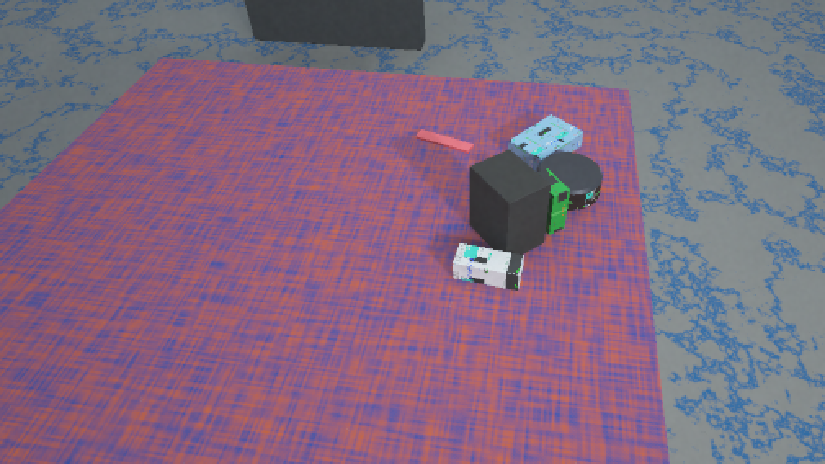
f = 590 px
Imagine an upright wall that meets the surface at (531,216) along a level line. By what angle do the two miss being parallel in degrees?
0
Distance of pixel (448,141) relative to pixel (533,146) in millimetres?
129
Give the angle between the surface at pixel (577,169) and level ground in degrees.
0
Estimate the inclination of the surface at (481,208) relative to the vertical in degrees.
0
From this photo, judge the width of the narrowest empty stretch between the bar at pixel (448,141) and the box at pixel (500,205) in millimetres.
123
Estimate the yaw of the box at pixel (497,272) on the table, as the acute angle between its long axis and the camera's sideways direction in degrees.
18
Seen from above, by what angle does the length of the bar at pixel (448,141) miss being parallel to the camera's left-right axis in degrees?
29
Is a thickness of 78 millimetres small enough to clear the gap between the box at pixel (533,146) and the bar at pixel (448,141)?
No.
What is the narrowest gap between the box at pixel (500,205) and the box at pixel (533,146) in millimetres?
82
